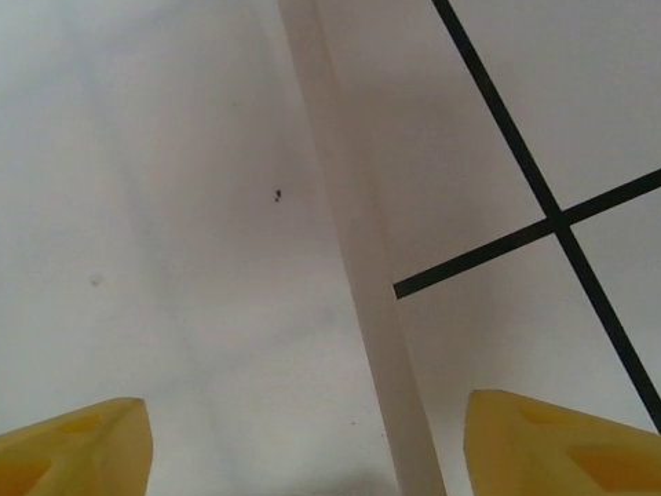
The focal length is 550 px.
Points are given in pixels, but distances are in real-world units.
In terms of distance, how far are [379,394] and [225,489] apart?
0.158 ft

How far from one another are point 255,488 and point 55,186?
10.4cm

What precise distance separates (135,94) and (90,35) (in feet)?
0.085

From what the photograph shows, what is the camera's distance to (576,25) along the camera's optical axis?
0.140m

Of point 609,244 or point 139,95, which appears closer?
point 609,244

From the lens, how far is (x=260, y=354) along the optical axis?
14.6 cm

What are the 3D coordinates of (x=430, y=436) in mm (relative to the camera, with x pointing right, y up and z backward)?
(24, -46, -138)

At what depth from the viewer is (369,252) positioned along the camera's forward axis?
0.143 meters

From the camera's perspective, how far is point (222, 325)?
0.148 meters

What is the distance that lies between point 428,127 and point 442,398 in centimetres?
6.9

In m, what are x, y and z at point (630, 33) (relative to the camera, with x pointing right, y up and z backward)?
(0.075, 0.054, -0.138)

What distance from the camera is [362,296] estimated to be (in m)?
0.143

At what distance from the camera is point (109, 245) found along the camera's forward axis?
6.07 inches

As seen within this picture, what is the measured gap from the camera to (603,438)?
0.243 ft

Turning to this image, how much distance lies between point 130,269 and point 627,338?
0.129 m

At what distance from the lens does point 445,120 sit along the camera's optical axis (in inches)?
5.62

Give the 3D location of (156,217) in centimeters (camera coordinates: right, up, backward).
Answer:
(-5.0, 0.9, -15.3)

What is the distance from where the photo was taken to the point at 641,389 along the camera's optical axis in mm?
132
